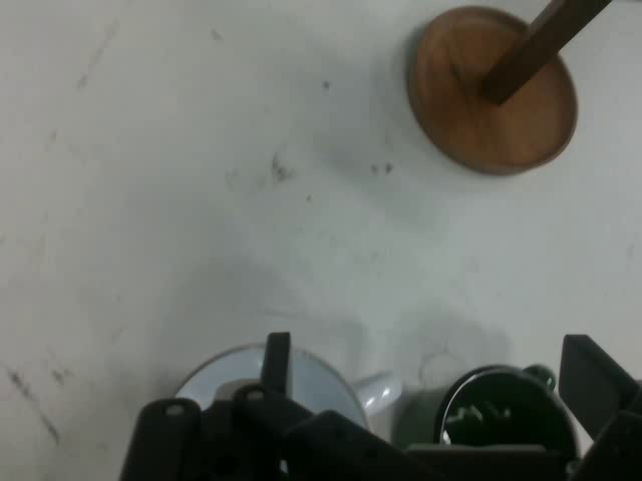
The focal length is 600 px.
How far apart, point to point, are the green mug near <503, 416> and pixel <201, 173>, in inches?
approx. 9.8 in

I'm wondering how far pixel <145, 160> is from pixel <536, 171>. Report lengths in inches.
approx. 12.2 in

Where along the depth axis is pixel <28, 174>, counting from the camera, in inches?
approx. 15.1 in

